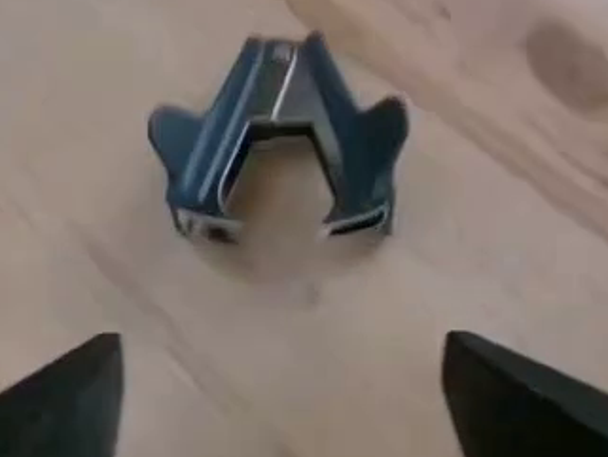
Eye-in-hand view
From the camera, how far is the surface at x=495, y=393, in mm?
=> about 92mm
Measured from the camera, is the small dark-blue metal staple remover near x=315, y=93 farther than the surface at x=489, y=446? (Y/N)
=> Y
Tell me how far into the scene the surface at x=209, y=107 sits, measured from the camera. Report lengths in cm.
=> about 15.8cm
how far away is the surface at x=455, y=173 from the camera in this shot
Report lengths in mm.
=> about 150mm
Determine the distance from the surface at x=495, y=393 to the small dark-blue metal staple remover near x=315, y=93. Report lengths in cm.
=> about 8.1cm
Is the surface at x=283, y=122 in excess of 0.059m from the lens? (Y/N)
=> Y
